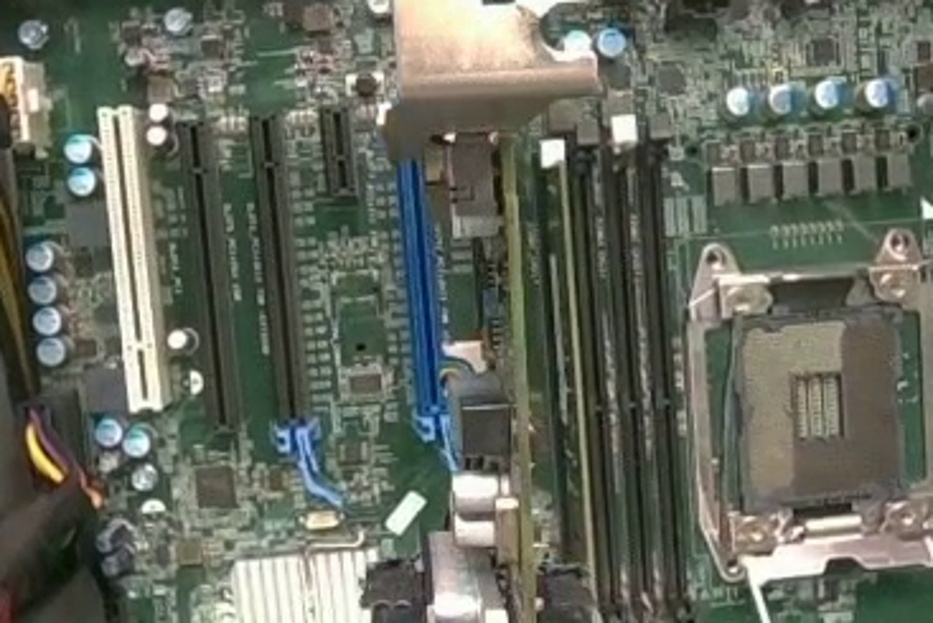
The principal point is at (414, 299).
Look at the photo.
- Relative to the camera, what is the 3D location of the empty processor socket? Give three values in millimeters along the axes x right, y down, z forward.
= (121, 34, 301)
